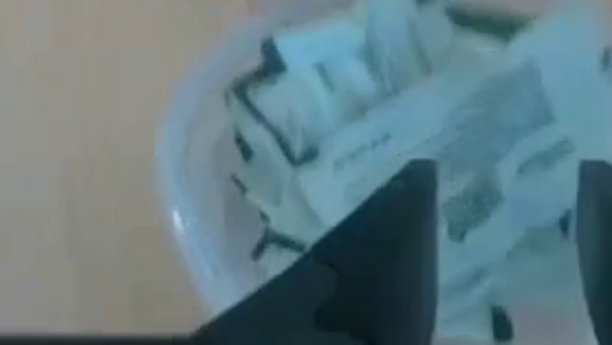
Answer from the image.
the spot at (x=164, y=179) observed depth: 178mm
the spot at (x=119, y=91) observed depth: 181mm
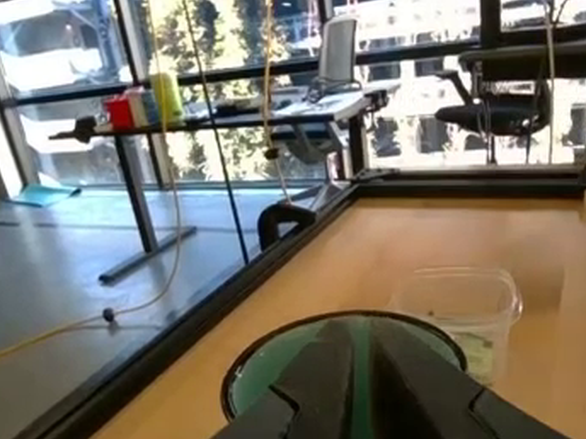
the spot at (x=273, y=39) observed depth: 3099mm
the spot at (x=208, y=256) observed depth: 2659mm
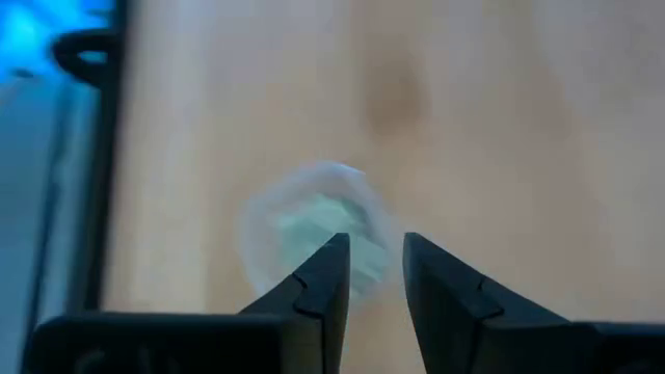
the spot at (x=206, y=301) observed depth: 244mm
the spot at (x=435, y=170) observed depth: 245mm
